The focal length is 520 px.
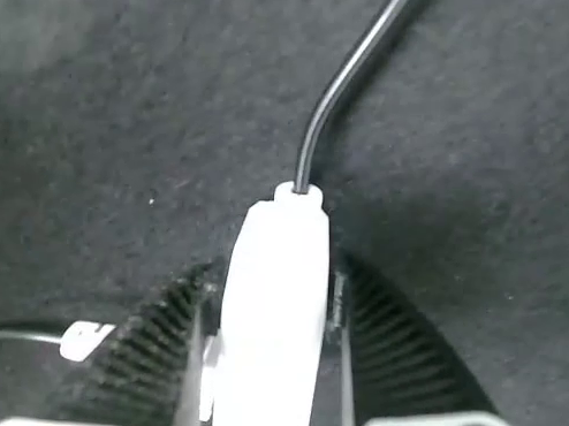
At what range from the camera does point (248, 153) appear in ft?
0.391

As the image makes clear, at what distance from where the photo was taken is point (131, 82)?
0.114 meters

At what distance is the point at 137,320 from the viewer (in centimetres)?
10.3

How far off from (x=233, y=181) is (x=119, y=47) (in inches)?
1.49

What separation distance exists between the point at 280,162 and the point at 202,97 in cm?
2.3

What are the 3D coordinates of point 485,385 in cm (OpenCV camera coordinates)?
(5.5, 4.7, 14.5)

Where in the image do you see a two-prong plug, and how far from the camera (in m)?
(271, 324), 0.105 m

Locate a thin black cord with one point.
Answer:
(368,52)

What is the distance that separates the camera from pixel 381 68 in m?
0.108

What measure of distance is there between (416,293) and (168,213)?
0.065 meters

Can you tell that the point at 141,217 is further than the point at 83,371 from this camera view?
Yes

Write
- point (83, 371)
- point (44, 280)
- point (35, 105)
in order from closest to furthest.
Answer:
point (83, 371), point (35, 105), point (44, 280)

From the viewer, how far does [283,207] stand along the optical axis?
0.114 metres

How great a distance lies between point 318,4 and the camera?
104mm

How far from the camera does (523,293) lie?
13.0 cm

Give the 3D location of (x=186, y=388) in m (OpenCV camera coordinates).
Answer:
(-0.017, 0.030, 0.091)

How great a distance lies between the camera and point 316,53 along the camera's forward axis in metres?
0.108

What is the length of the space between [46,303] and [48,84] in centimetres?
6.0
